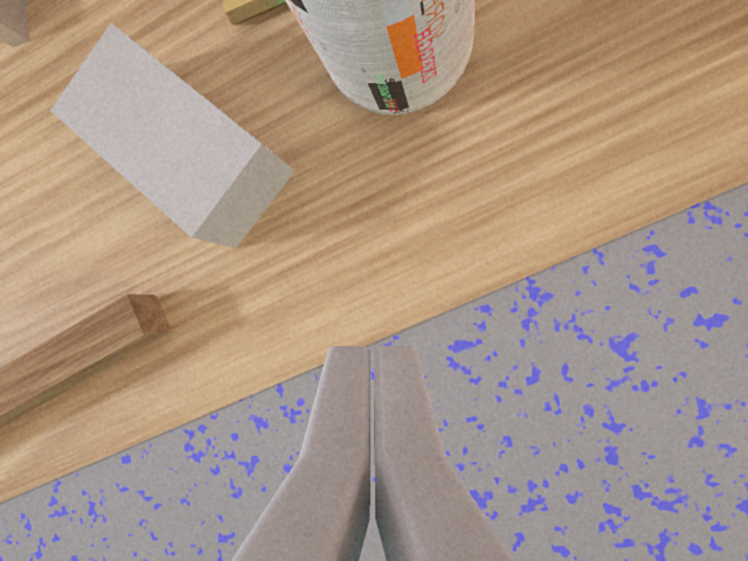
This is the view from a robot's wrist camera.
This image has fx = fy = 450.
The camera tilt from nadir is 12 deg.
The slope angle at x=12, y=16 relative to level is 90 deg.
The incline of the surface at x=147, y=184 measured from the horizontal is 0 deg.
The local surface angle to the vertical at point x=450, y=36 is 0 deg.
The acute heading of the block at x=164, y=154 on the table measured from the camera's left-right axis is 40 deg.
